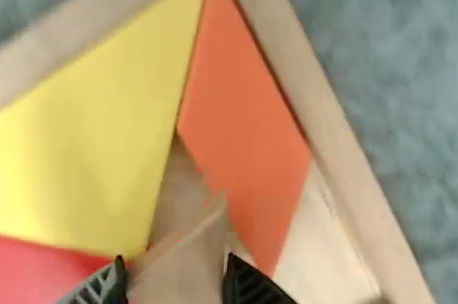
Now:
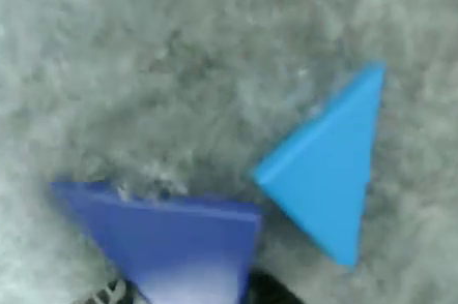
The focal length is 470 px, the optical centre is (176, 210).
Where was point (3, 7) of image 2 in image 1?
out of view
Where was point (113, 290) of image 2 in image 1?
on the gripper
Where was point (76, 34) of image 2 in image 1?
out of view
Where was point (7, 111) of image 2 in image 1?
out of view
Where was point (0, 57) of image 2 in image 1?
out of view
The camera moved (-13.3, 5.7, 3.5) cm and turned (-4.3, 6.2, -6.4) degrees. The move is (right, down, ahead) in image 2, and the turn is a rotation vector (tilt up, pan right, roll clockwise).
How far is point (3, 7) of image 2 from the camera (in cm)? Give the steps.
In image 1: out of view, so can't triangulate
Depth by eye ≈ 9.8 cm
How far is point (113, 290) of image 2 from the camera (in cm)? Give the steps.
In image 1: it moves with the camera, so can't triangulate
Depth by eye ≈ 11.3 cm
